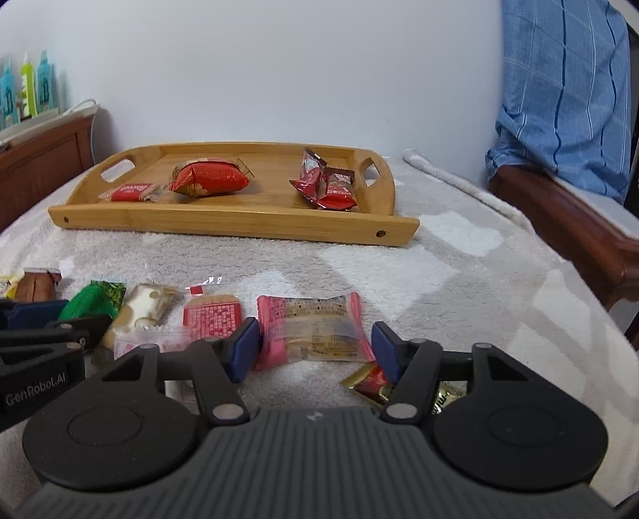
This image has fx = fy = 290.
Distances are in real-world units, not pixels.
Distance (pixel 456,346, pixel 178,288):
0.193 metres
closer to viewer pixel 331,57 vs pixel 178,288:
Pixel 178,288
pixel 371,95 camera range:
0.561 metres
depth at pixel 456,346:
0.170 metres
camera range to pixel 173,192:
0.294 metres
